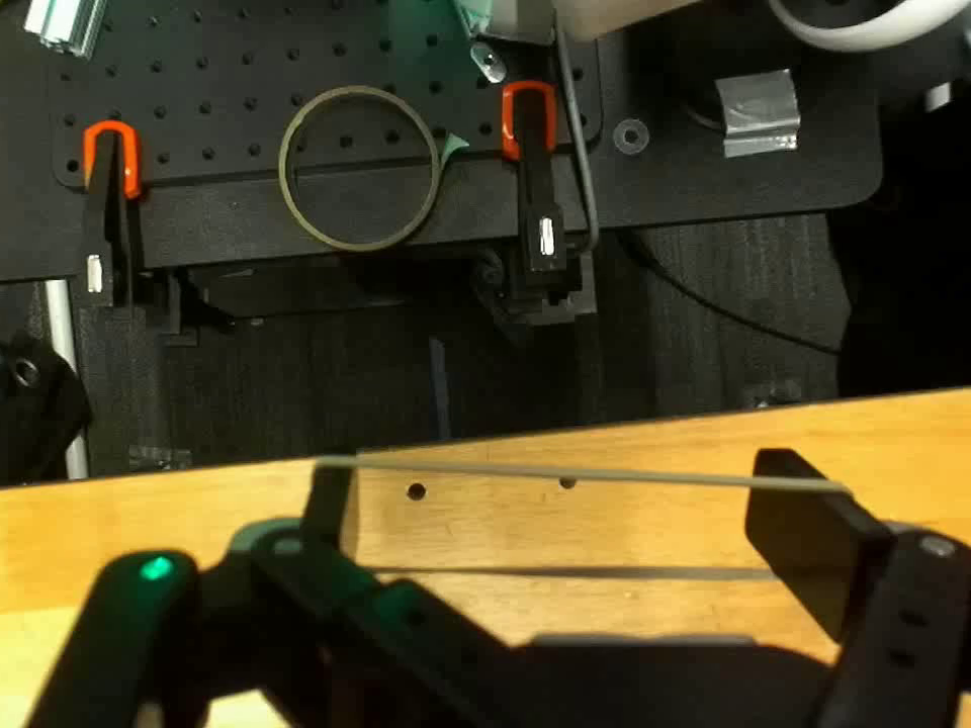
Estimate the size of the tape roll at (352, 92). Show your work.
Real span ≈ 10.1 cm
Edge pixels: (299, 110), (417, 228)
Span in pixels = √((417 − 299)² + (228 − 110)²) = 167 px
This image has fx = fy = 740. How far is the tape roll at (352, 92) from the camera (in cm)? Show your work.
Depth = focal length × real span / span in pixels = 740 × 10.1 / 167 = 44.8 cm
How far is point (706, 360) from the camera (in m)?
1.210
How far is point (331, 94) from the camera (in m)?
0.447
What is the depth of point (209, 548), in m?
0.398
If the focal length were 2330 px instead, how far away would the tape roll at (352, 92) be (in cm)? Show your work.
Depth = focal length × real span / span in pixels = 2330 × 10.1 / 167 = 140.9 cm
